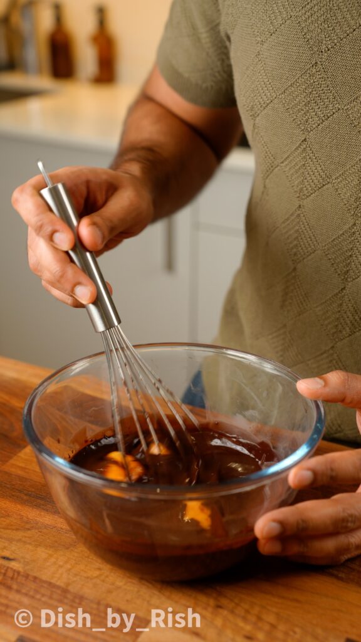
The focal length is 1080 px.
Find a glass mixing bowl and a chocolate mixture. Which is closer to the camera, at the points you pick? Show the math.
Glass mixing bowl: pixel (162, 508), depth ≈ 70.8 cm
Chocolate mixture: pixel (179, 461), depth ≈ 79.0 cm
Comparison: 70.8 < 79.0
Answer: glass mixing bowl
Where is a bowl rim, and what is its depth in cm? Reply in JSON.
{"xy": [177, 488], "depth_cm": 69.3}
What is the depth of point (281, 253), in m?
1.044
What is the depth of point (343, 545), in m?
0.753
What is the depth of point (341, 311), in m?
0.999
